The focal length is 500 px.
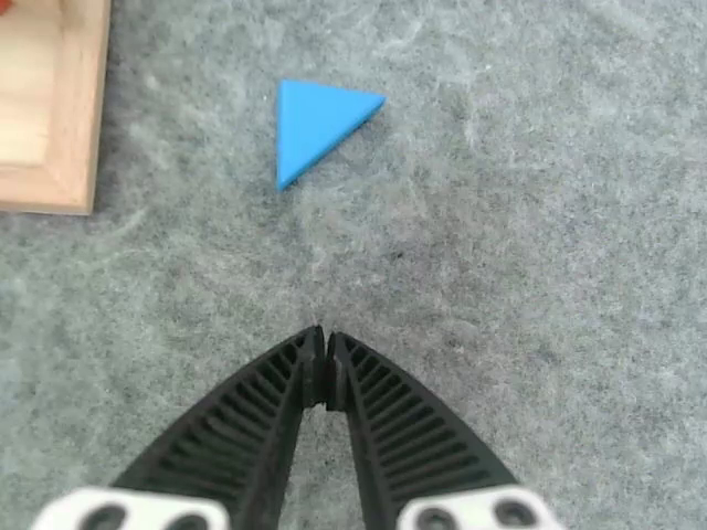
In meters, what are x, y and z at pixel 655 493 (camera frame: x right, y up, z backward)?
(0.113, -0.086, -0.184)

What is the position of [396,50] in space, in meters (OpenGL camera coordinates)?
(0.017, 0.076, -0.182)

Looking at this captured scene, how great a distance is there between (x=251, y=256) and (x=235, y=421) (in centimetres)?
6.8

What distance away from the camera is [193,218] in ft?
0.501

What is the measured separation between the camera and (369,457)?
0.090 m

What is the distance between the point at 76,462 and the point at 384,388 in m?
0.087

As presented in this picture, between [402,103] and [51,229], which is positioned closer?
[51,229]

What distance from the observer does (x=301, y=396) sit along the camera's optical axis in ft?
0.380

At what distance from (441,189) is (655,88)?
11.9cm

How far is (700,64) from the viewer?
9.04 inches

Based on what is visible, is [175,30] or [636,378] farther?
[636,378]

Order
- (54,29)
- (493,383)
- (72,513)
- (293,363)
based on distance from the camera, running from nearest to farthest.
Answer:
(72,513), (293,363), (54,29), (493,383)

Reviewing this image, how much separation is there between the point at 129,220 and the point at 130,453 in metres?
0.065

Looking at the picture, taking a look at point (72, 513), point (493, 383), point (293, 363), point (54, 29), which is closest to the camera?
point (72, 513)

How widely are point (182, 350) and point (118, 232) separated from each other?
0.128ft

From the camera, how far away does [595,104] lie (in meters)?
0.207

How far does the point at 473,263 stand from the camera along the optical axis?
0.585 feet

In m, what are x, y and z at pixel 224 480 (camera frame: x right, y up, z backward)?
(-0.021, -0.037, -0.084)

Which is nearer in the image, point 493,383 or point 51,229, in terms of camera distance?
point 51,229

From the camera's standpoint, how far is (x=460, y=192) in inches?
7.12

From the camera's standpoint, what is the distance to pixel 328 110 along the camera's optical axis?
0.164 metres

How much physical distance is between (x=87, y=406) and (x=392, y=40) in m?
0.154

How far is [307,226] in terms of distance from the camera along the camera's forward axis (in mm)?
162
